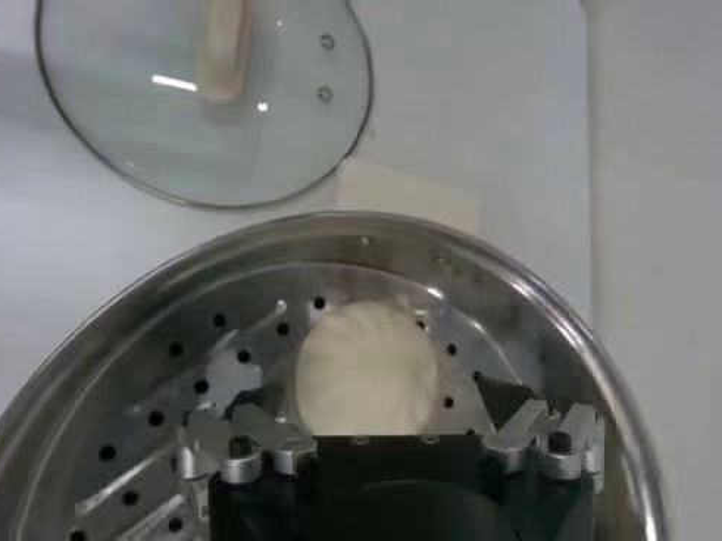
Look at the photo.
[request] How far from the camera would you say the surface at (458, 177) is?
[reply] About 490 mm.
[request] Find the real distance, not the image one, between the surface at (559, 121) and the surface at (177, 278).
[reply] About 503 mm.
[request] how far is it the surface at (625, 58) to the surface at (444, 247)
[reply] About 479 mm.
[request] Distance, the surface at (211, 47) to the surface at (458, 177)?
[reply] About 255 mm.
[request] Can you tell how far the surface at (211, 47) is from the camera?
[reply] About 386 mm.
[request] Distance of the surface at (625, 58) from the lens?
[reply] About 550 mm.
